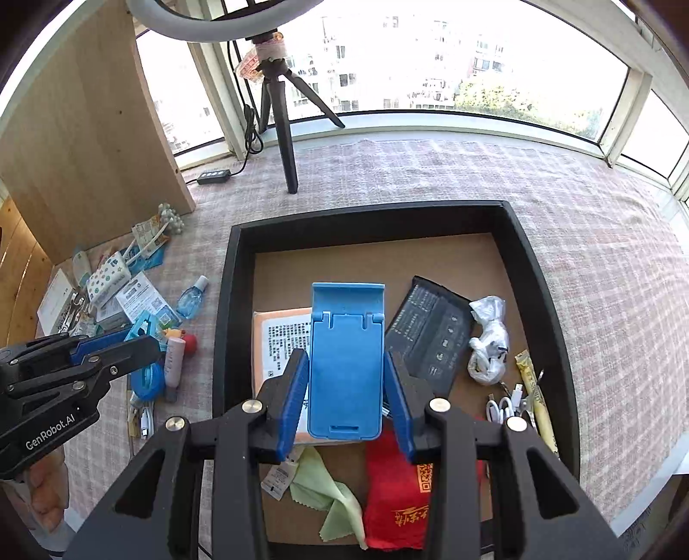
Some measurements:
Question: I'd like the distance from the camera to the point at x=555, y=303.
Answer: 9.7 in

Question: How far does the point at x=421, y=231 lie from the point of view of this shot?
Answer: 11.4 in

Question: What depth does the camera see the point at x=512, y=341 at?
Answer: 9.2 in

